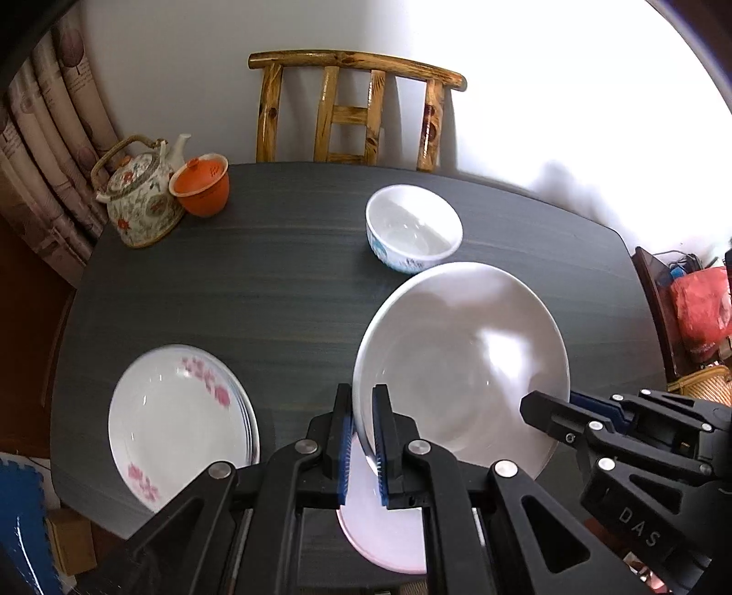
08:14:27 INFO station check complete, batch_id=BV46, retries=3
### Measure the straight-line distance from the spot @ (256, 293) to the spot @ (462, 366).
Best guess: 251 millimeters.

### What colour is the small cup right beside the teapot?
The small cup is orange.

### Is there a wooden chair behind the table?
Yes, there is.

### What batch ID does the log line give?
The batch ID in the log line is BV46.

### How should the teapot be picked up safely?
Lift gently by its top handle.

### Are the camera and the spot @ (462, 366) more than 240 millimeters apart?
no

